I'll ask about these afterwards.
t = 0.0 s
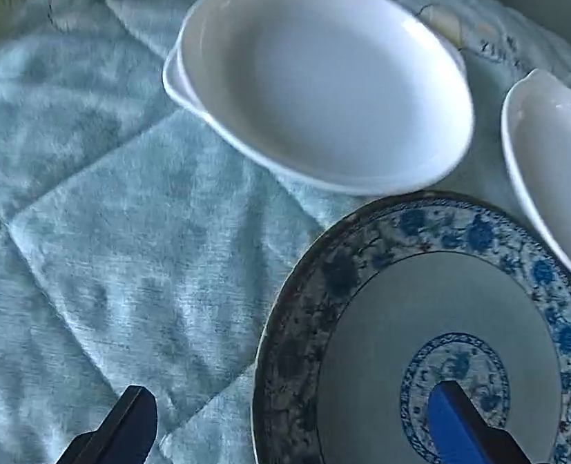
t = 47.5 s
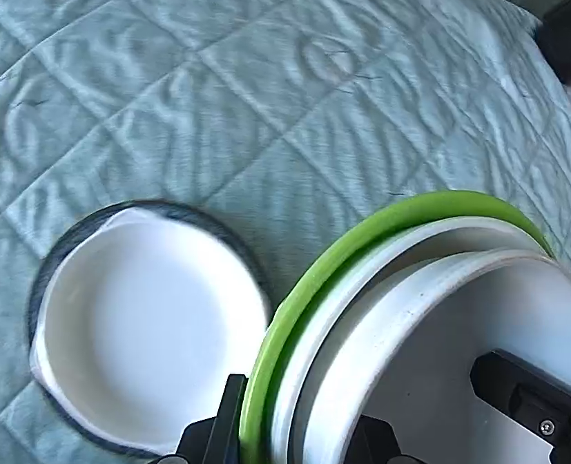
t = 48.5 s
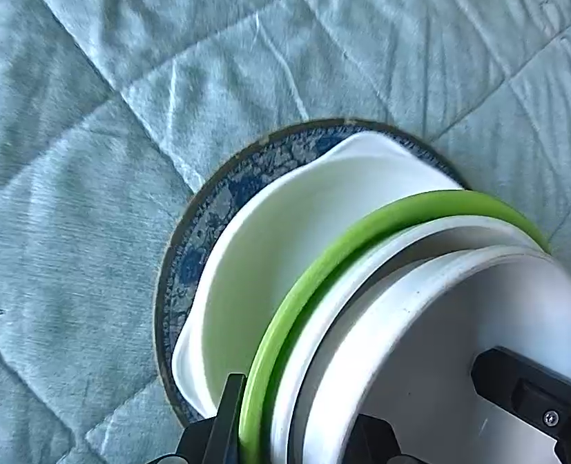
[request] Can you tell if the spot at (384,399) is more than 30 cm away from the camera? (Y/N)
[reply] N.
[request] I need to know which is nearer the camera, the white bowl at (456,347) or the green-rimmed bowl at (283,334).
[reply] The green-rimmed bowl.
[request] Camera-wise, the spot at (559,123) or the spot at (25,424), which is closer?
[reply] The spot at (25,424).
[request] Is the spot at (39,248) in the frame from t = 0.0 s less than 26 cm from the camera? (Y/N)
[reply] Y.
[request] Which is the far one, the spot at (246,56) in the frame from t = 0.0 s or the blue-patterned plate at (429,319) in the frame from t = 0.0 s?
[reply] The spot at (246,56) in the frame from t = 0.0 s.
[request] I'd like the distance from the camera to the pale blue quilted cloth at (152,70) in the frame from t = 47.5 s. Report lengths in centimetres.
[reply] Approximately 32.7 cm.
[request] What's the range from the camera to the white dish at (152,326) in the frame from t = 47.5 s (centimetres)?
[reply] Approximately 27.3 cm.
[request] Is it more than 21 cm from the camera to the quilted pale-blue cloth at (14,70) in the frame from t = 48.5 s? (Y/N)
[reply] N.
